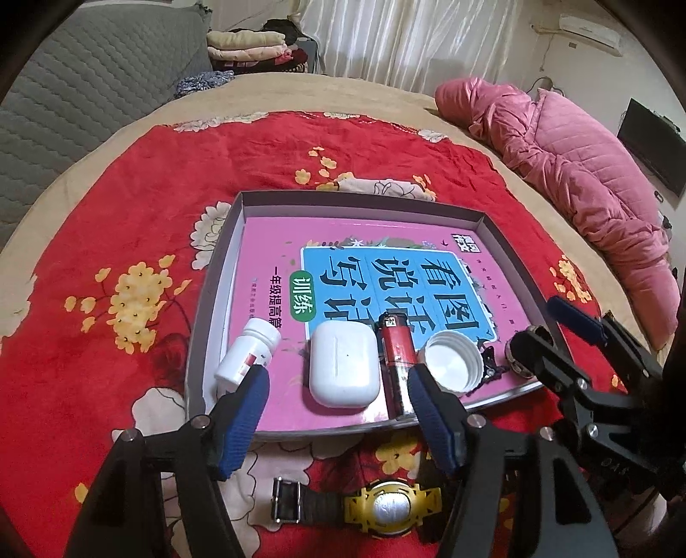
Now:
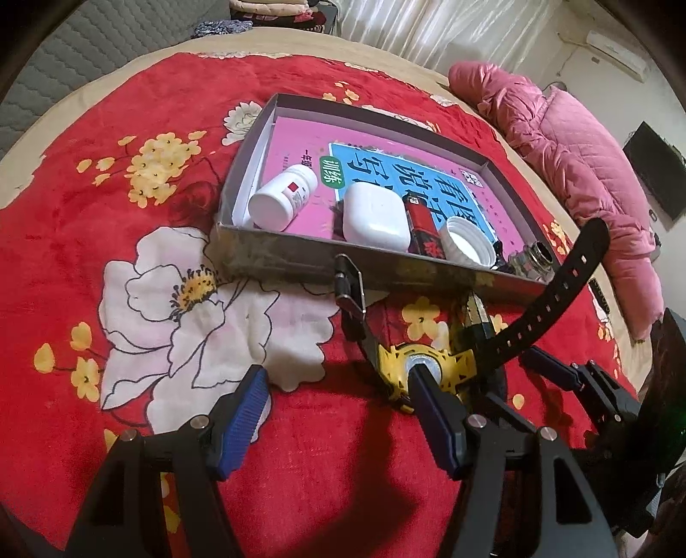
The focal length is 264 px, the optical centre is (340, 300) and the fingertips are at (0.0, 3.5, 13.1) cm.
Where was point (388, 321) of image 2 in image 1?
[361, 464]
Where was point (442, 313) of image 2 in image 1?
[419, 445]
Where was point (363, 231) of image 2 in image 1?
[326, 396]
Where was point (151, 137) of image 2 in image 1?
[124, 272]
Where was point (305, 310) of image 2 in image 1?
[282, 467]
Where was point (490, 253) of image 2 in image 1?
[478, 364]
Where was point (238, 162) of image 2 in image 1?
[199, 316]
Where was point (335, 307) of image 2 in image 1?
[308, 460]
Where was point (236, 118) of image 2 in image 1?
[204, 230]
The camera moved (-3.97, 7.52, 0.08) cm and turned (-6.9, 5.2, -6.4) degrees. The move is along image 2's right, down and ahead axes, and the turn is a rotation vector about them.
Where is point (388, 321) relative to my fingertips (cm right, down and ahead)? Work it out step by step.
Same point in image 1: (361, 464)
Lens distortion: too large to triangulate
Depth ≈ 15.7 cm
Right of the camera = (x - centre x) * depth / focal length = (388 - 340) * 15.7 / 264 = 2.9 cm
Down from the camera = (y - centre y) * depth / focal length = (321 - 300) * 15.7 / 264 = 1.2 cm
From the fingertips = (right, down, depth) - fingertips = (2.9, 1.2, 15.7) - (0.0, 3.5, 13.1) = (2.9, -2.3, 2.6) cm
Between the fingers? no
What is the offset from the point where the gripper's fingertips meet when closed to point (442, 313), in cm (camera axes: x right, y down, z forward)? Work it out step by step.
Same point in image 1: (419, 445)
Lens distortion: too large to triangulate
Depth ≈ 17.0 cm
Right of the camera ≈ 7.0 cm
Down from the camera ≈ 0.9 cm
From the fingertips = (right, down, depth) - fingertips = (7.0, 0.9, 17.0) - (0.0, 3.5, 13.1) = (7.0, -2.6, 3.9) cm
Between the fingers? no
